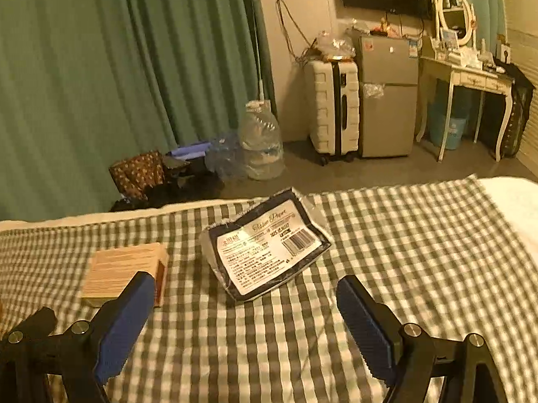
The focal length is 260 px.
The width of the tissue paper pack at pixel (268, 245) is 8 centimetres.
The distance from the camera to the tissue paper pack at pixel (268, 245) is 26 centimetres.
